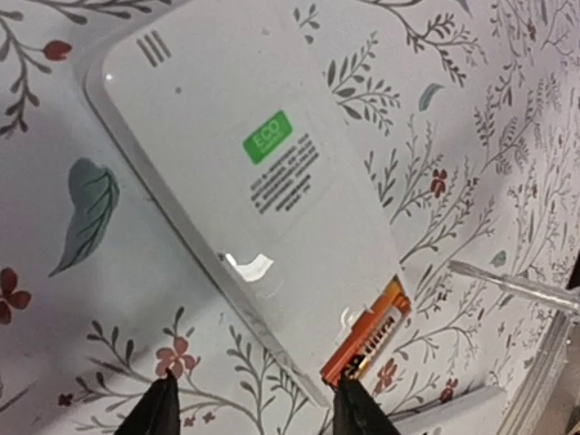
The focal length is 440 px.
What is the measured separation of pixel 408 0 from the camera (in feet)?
0.54

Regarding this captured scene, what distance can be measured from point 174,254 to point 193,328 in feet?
0.07

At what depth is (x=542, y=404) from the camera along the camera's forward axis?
0.39 meters

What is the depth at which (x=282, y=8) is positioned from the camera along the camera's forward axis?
0.10 metres

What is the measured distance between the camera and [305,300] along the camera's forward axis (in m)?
0.12

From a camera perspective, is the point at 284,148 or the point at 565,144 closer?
the point at 284,148

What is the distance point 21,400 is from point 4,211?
0.155ft

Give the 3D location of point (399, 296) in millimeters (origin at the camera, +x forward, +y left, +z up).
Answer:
(152, -39, -28)

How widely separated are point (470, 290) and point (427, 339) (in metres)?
0.04

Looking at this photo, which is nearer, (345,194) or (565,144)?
(345,194)

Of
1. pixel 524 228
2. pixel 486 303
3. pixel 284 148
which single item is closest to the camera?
pixel 284 148

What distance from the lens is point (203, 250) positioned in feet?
0.34

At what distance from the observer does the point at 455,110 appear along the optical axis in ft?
0.64

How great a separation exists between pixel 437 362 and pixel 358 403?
5.80 inches

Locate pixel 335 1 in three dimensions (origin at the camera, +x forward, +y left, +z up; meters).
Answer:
(0.138, -0.016, 0.073)

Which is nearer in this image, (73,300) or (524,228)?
(73,300)

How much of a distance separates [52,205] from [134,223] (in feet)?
0.07

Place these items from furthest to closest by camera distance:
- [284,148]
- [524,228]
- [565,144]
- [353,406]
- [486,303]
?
[565,144]
[524,228]
[486,303]
[284,148]
[353,406]

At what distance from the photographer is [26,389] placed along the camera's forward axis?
88mm

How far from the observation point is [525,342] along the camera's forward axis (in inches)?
12.36

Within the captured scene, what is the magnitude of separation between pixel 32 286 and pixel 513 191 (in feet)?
0.86

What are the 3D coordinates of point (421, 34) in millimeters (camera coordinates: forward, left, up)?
(172, -58, 78)

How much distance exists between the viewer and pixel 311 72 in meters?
0.11
